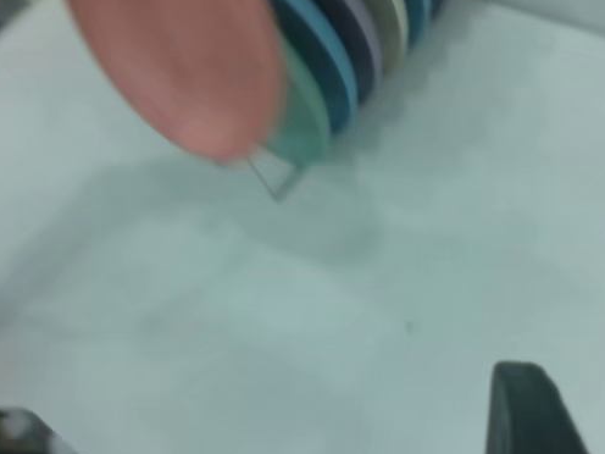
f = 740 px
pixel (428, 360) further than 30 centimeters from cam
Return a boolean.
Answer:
true
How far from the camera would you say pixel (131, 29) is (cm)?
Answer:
60.3 centimeters
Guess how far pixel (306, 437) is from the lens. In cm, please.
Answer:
58.4 centimeters
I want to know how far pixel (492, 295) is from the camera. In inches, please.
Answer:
23.5 inches
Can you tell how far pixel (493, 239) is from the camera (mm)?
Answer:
621 millimeters
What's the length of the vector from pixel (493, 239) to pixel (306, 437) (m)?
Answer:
0.224 meters
